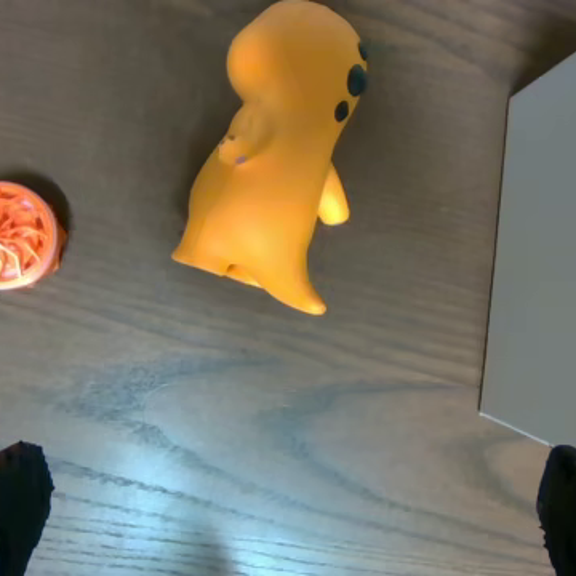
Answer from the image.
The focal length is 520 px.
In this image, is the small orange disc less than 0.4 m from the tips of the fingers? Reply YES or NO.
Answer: YES.
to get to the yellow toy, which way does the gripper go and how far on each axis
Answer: 0.008 m to the left; 0.014 m up; 0.146 m forward.
